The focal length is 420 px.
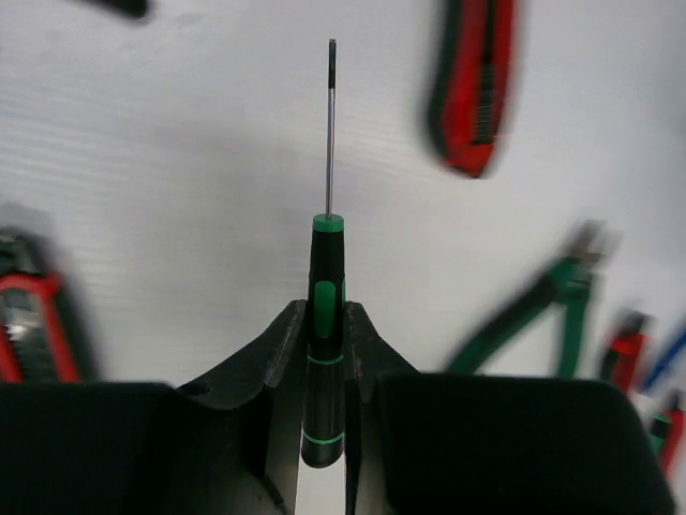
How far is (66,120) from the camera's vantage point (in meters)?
0.14

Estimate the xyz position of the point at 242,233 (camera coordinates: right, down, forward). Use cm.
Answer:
(-4.1, -1.3, 17.9)

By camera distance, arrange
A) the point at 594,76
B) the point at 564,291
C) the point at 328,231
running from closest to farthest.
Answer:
the point at 328,231 < the point at 594,76 < the point at 564,291

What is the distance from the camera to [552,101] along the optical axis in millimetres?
210

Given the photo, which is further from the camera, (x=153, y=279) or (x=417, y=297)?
(x=417, y=297)

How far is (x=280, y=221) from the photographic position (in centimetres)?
18.3

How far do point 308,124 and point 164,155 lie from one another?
0.188 feet

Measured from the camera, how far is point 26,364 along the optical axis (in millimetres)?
153

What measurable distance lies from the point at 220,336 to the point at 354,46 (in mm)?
137

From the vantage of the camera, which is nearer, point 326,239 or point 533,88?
point 326,239

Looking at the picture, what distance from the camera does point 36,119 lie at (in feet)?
0.46

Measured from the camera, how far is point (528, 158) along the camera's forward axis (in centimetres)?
21.8

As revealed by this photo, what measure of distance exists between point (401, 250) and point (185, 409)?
176 mm

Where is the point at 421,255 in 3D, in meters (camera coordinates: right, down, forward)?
(0.043, -0.004, 0.217)

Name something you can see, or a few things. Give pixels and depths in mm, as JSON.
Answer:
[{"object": "green-handled screwdriver", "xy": [327, 259], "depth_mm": 131}]

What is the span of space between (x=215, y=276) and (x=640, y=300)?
0.30 meters

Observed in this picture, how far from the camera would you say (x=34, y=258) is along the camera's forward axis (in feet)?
0.48

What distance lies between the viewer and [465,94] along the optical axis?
0.574 ft
